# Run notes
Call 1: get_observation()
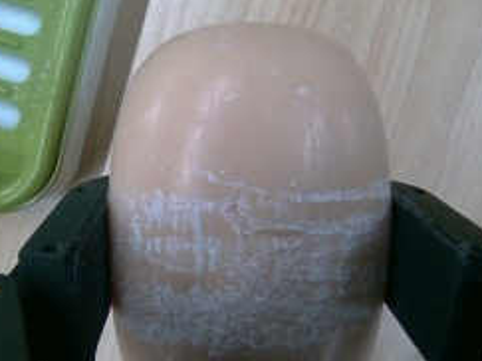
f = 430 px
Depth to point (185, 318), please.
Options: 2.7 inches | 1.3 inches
2.7 inches
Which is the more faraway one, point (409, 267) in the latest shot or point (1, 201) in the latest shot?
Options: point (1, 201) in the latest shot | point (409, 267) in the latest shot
point (1, 201) in the latest shot
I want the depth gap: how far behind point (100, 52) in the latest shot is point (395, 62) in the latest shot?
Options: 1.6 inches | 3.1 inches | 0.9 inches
0.9 inches
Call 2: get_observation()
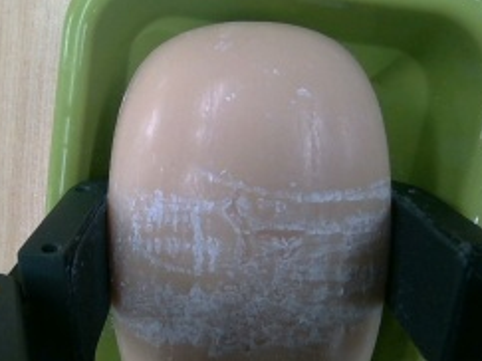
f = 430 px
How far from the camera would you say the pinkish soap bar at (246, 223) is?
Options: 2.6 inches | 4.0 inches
2.6 inches
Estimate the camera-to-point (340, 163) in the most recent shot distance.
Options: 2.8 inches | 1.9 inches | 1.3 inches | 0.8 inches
2.8 inches
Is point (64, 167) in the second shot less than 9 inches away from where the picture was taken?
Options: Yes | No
Yes
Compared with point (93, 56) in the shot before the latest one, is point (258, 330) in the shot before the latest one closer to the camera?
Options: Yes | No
Yes
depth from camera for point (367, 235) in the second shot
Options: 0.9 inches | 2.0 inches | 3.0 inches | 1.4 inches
3.0 inches
